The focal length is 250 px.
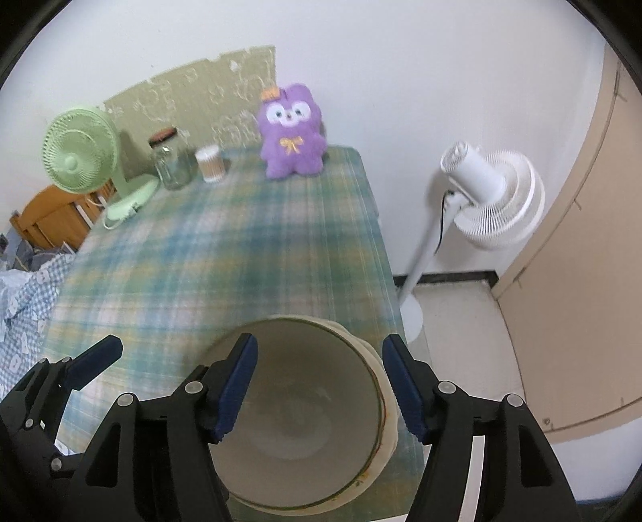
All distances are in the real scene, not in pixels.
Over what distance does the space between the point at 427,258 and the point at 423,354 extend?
19.71 inches

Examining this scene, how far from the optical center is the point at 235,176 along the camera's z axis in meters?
0.50

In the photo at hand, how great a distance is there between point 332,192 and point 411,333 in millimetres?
794

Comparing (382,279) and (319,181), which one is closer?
(382,279)

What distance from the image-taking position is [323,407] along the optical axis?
0.15 meters

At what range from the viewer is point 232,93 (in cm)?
43.6

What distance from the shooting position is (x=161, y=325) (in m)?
0.30

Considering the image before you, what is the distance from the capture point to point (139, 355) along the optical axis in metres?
0.27

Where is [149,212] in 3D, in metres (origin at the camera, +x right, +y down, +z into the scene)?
(-0.386, -0.143, 0.454)

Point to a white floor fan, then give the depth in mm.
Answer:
(489,192), 454 mm

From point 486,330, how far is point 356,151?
1044 millimetres

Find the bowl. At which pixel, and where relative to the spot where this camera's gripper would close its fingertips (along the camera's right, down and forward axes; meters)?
(304,418), offset (-0.011, 0.066, 0.027)

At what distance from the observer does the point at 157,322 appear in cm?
30.0

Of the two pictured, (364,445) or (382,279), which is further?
(382,279)

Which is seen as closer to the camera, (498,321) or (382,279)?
(382,279)

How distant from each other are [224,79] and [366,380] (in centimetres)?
62.6

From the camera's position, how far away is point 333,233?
387 millimetres

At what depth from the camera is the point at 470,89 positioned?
410 millimetres

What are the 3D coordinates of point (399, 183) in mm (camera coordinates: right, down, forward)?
(242, -275, 679)
